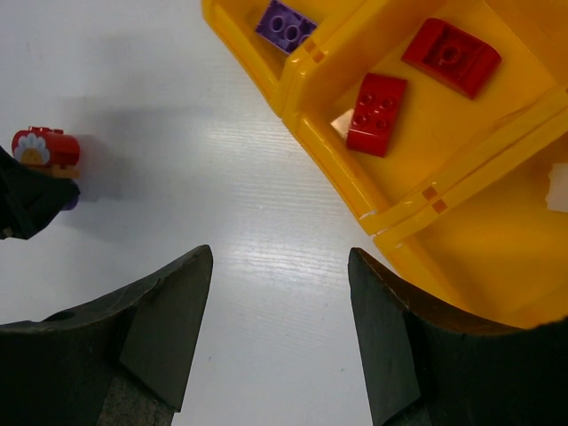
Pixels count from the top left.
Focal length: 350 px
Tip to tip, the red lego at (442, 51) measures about 6cm.
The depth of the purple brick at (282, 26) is 28cm.
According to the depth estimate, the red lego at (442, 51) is 25cm from the camera.
